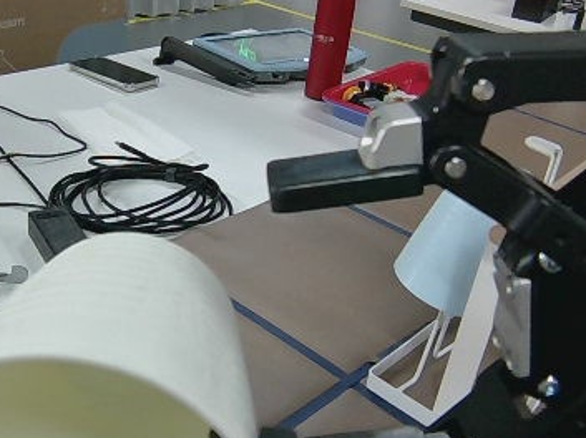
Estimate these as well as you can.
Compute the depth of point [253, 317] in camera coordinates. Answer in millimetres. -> around 653mm
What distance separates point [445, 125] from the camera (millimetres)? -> around 187mm
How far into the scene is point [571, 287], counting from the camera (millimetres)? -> around 202mm
